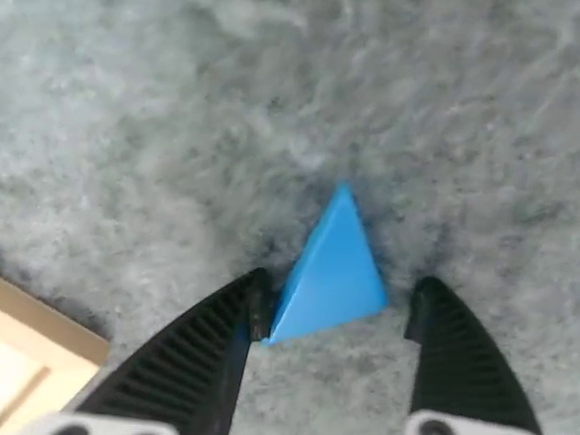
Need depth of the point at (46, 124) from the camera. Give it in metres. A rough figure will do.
around 0.10 metres
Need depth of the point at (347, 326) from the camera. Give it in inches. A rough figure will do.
around 5 inches
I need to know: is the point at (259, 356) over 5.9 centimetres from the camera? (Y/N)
Y
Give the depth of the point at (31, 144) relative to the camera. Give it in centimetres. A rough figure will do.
around 10 centimetres
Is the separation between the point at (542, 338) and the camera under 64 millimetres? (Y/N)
N
